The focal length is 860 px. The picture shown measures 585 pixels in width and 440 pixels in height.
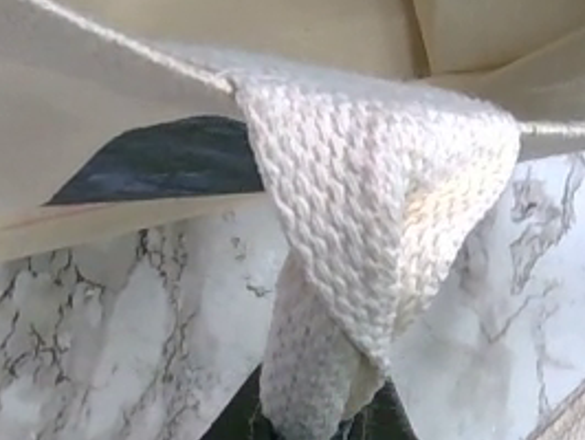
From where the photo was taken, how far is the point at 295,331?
10.3cm

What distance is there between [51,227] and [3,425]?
81 mm

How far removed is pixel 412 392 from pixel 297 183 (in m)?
0.335

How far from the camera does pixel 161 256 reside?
1.246 feet

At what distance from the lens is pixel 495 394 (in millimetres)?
433

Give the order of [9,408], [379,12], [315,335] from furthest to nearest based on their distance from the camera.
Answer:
[379,12], [9,408], [315,335]

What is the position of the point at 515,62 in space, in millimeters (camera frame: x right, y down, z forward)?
(96, -67, 369)

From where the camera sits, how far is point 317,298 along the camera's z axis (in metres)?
0.098

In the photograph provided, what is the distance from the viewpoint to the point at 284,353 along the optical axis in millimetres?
106

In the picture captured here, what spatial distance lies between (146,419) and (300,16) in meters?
0.205

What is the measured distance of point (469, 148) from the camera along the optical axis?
0.101 m

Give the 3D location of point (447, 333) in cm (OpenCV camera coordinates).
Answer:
(7.9, 5.7, 43.1)

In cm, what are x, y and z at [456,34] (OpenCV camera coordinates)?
(7.8, -8.8, 41.1)

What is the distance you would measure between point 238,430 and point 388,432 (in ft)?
0.062

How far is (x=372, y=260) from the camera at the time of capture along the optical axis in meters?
0.095

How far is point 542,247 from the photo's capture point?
472 mm

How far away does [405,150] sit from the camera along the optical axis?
0.317 ft

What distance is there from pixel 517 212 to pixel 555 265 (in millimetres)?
37

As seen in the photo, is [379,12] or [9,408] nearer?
[9,408]

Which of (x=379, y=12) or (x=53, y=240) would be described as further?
(x=379, y=12)

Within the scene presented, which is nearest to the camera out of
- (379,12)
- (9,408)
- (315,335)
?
(315,335)
